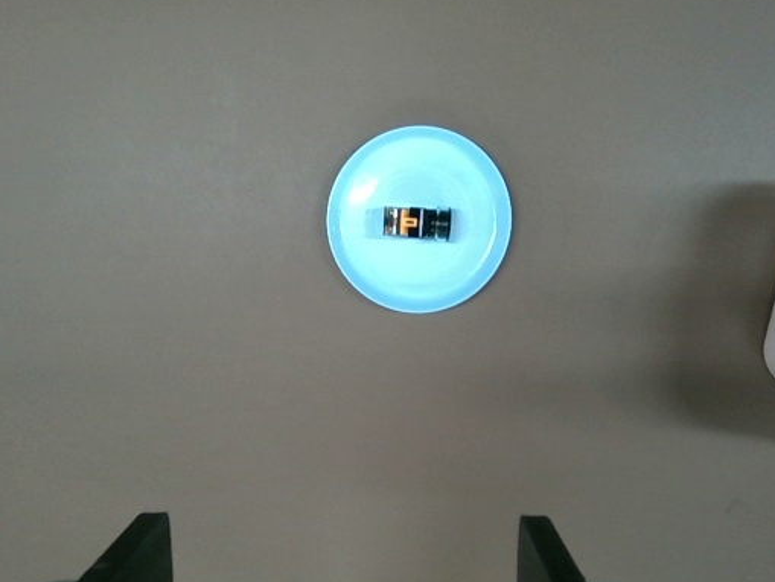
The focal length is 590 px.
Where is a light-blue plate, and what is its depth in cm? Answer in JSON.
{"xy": [430, 166], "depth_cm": 59.5}
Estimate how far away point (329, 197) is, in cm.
61.4
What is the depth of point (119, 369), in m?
0.666
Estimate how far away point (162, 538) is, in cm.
14.5
